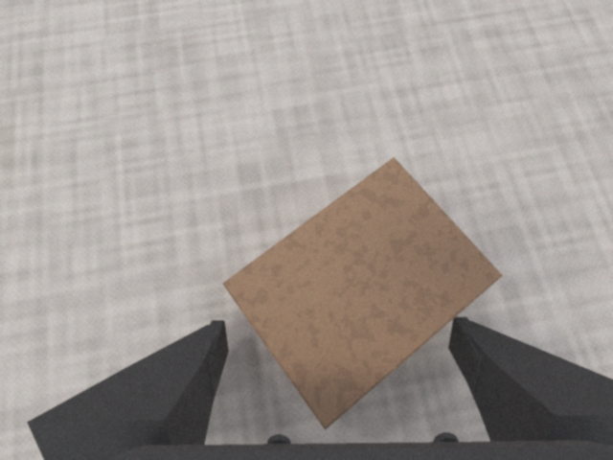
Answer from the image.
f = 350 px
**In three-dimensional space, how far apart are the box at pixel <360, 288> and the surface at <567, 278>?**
~10.0 cm.

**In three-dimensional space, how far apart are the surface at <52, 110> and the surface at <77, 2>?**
~6.6 cm.

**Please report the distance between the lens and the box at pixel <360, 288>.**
~11.0 cm.

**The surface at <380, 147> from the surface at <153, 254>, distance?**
~11.3 cm.

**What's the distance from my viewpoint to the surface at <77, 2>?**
~18.5 cm.

